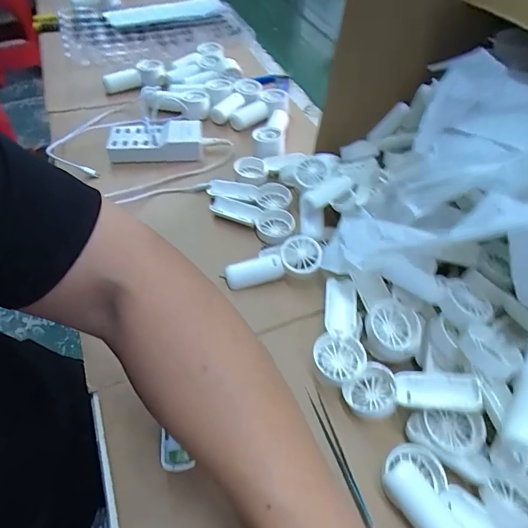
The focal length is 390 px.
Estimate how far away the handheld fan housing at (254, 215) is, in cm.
49.6
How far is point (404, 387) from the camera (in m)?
0.322
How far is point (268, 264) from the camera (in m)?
0.428
